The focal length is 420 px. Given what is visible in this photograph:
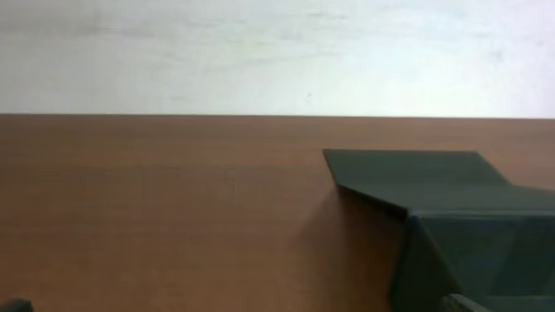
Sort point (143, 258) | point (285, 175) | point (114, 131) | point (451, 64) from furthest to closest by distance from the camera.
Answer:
1. point (451, 64)
2. point (114, 131)
3. point (285, 175)
4. point (143, 258)

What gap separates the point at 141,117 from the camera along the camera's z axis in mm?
602

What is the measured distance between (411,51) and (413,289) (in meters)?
0.421

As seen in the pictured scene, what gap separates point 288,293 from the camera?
0.329 metres

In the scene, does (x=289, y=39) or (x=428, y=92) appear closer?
(x=289, y=39)

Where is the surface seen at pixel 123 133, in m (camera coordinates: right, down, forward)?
(-0.207, -0.030, 0.551)

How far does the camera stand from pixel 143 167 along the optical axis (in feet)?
1.565

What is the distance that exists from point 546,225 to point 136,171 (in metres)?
0.386

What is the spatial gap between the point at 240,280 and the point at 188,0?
1.259 ft

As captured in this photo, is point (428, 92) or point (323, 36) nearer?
point (323, 36)

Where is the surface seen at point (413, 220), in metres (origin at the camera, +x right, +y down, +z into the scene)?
(0.092, 0.045, 0.298)

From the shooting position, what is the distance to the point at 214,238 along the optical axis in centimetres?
37.8

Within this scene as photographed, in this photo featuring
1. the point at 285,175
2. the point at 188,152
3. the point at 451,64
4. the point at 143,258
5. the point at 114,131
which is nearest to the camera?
the point at 143,258

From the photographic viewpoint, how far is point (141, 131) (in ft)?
1.847

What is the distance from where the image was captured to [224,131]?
1.909 feet

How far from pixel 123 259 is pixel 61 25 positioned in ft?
1.199

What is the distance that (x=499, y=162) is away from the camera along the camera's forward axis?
0.559 m

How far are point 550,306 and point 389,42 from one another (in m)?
0.394

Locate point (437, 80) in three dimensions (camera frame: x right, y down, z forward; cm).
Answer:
(23.5, -11.1, 65.0)

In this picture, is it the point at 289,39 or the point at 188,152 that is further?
the point at 289,39

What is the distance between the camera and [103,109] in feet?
1.974

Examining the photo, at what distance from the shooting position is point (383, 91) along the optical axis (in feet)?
2.124

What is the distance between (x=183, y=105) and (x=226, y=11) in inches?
5.81
